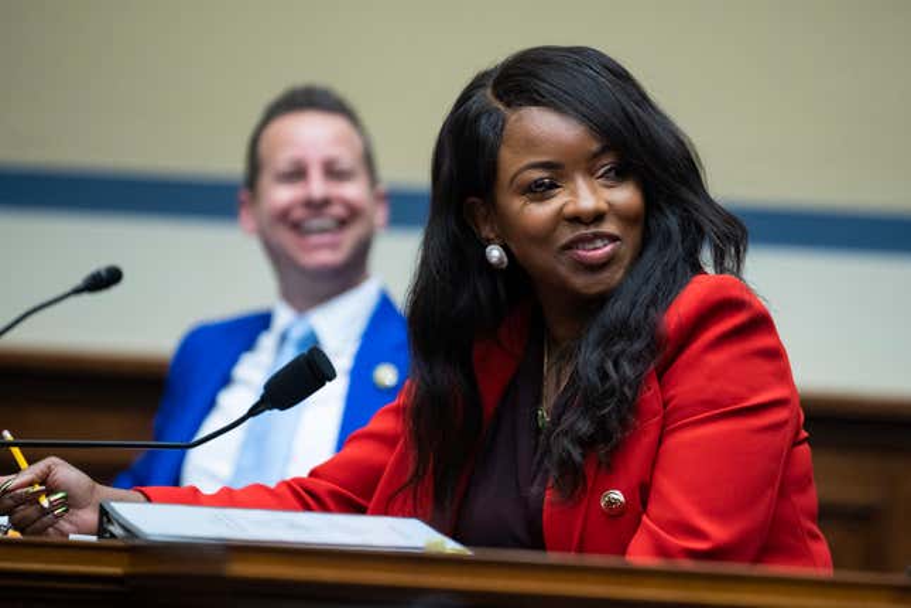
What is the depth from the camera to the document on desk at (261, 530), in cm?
342.2
